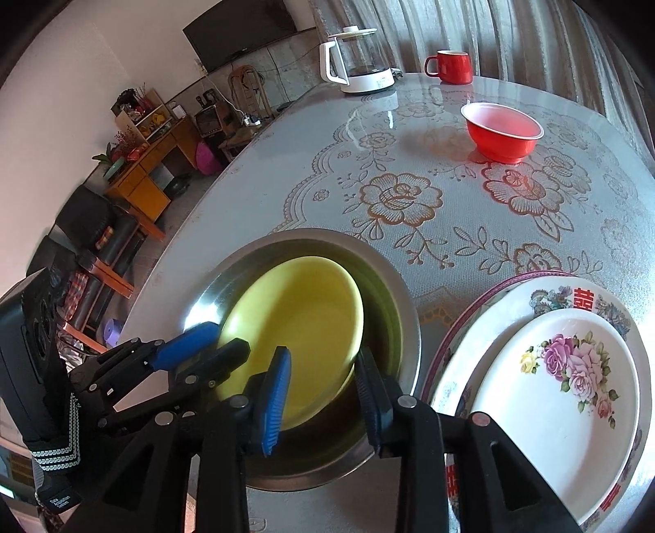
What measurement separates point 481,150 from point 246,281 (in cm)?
31.8

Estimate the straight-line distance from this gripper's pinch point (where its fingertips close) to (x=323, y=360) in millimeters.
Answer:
16

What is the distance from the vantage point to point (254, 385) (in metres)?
0.091

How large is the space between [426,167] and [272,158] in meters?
0.258

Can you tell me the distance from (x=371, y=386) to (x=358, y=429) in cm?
3.8

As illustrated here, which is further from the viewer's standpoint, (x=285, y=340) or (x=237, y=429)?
(x=285, y=340)

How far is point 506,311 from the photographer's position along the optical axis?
0.118m

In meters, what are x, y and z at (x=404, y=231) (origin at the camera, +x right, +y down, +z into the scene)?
(0.076, -0.052, 0.222)

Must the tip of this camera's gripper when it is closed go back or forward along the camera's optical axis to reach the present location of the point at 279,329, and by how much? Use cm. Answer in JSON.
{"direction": "forward", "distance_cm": 4.5}

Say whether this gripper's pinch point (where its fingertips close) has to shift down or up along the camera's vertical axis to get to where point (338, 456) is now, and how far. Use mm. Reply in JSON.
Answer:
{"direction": "down", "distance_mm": 45}

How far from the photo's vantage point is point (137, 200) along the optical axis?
1.869 m

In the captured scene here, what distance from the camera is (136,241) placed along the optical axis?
6.893ft

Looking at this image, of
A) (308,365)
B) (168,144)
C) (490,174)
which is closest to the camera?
(308,365)

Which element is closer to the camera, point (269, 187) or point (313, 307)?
point (313, 307)

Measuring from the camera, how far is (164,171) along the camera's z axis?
2.346 meters

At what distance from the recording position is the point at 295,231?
0.187 m

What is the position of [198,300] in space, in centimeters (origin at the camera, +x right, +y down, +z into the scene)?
(-10.0, 1.1, 18.6)

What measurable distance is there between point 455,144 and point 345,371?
13.00 inches

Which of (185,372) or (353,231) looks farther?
(353,231)

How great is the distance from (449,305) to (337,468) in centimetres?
13.8

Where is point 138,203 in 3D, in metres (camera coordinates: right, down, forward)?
(-1.812, -0.823, 1.895)

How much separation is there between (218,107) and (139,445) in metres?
2.642

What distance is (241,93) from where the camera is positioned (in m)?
1.666

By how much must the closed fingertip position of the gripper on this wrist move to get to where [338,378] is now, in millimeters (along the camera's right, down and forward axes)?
(7, 6, -19)

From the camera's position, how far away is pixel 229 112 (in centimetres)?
186.5

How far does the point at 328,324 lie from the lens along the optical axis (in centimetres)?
15.2

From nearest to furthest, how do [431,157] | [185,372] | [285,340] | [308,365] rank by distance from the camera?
1. [185,372]
2. [308,365]
3. [285,340]
4. [431,157]
